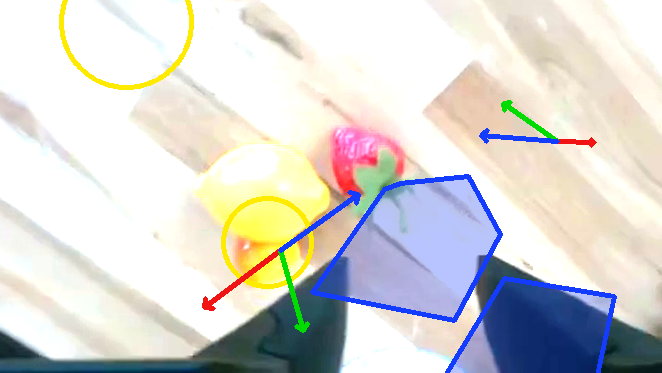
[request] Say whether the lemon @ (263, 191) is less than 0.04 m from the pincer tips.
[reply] nope
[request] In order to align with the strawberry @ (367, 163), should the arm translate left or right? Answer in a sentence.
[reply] To reach the strawberry @ (367, 163), the hand has to go left.
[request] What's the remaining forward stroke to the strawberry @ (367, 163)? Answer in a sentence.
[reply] The forward distance from the fingertips along the tool axis to the strawberry @ (367, 163) is 0.064 m.
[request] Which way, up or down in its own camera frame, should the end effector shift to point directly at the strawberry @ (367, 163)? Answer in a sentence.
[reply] To line up on the strawberry @ (367, 163), the camera view shows the gripper should go up.
